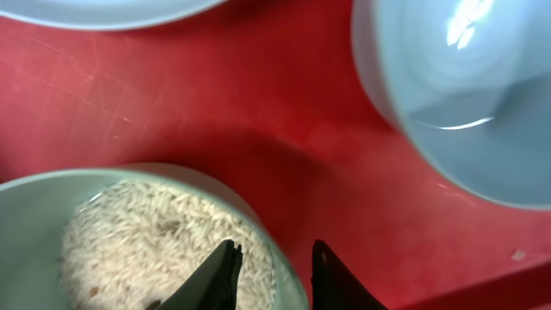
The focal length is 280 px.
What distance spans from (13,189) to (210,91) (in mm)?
74

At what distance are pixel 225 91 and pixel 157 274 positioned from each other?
86 mm

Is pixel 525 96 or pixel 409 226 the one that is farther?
pixel 409 226

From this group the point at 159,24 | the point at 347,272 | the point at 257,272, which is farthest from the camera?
the point at 257,272

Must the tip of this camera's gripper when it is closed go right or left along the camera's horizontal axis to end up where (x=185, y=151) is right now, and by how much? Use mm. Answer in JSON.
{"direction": "left", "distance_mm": 37}

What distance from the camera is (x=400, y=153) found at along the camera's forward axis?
0.125 m

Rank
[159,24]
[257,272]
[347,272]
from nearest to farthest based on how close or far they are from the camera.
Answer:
1. [347,272]
2. [159,24]
3. [257,272]

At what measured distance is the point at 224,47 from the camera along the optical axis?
0.108m

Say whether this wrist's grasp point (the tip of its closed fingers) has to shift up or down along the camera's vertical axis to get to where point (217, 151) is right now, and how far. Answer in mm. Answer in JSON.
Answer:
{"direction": "up", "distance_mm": 35}

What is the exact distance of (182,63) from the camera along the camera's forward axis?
0.355 ft

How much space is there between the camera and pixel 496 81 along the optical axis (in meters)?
0.115

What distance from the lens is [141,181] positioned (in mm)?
114

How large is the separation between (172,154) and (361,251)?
0.324ft

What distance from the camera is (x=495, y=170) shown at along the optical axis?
9.3 cm

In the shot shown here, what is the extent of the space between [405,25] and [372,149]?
5.1cm

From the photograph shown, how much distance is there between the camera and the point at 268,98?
4.50 inches

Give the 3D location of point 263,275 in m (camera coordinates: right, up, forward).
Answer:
(-0.006, -0.053, 0.125)

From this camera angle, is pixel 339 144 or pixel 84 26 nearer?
pixel 84 26

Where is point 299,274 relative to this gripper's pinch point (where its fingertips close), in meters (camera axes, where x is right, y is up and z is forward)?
(0.012, -0.024, 0.041)

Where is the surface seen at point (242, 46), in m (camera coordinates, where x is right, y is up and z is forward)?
(-0.013, 0.043, 0.108)

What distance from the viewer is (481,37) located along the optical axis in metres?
0.111

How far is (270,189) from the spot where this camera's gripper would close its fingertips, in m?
0.035

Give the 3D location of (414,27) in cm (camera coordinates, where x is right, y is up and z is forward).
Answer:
(5.4, 5.0, 10.7)

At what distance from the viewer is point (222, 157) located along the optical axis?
4.67 inches

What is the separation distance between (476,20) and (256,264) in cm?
13.6

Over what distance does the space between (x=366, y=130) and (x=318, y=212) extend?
4.3cm
